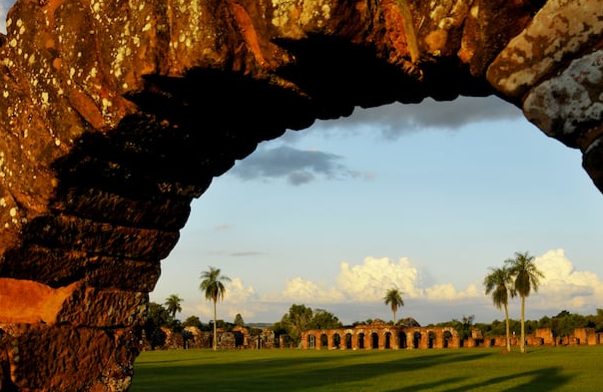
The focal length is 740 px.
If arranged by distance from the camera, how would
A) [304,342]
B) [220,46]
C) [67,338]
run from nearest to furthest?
[220,46], [67,338], [304,342]

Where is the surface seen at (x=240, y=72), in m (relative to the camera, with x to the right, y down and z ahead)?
(-0.27, -0.55, 3.28)

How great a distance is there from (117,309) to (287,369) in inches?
1189

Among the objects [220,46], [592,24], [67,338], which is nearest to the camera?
[592,24]

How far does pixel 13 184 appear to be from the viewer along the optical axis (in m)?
4.23

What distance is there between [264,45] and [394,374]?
95.2 feet

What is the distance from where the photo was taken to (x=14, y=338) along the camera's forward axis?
4340mm

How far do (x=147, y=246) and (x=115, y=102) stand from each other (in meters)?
1.36

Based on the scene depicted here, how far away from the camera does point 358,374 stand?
3096 cm

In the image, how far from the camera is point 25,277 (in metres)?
4.42

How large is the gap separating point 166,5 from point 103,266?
1.94m

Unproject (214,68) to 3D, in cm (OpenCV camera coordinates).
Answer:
(-39, -56, 325)

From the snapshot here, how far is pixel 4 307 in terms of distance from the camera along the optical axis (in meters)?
4.57

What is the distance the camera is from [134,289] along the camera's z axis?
492cm

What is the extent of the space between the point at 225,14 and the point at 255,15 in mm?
192

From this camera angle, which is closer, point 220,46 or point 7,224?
point 220,46

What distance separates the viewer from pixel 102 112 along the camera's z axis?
375 centimetres

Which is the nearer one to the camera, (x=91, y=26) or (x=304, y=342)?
(x=91, y=26)

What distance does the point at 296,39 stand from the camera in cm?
295

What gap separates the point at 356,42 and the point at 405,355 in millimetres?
51377

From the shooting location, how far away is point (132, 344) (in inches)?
195

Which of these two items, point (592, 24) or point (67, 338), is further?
point (67, 338)

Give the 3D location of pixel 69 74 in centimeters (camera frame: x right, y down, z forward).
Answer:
(-122, -64, 386)
